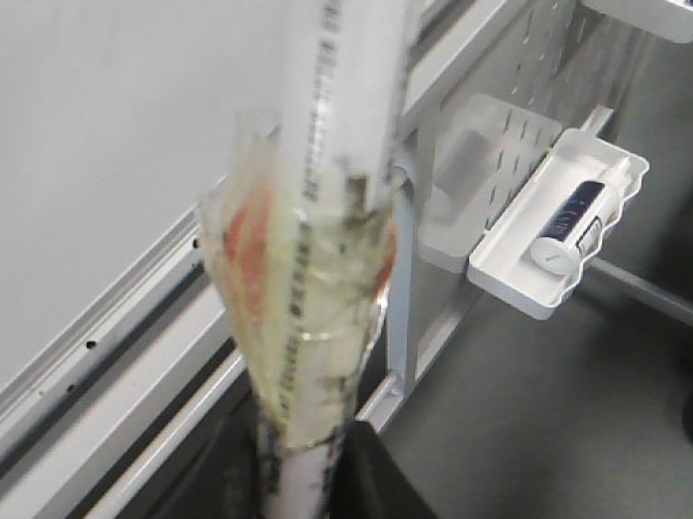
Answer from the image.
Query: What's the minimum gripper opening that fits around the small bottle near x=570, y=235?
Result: Around 1.6 in, I'd say.
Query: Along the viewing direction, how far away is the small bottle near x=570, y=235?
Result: 23.1 in or so.
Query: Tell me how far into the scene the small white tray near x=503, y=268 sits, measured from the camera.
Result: The depth is 23.6 in.
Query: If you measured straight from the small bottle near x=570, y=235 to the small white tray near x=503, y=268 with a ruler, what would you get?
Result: About 2.4 in apart.
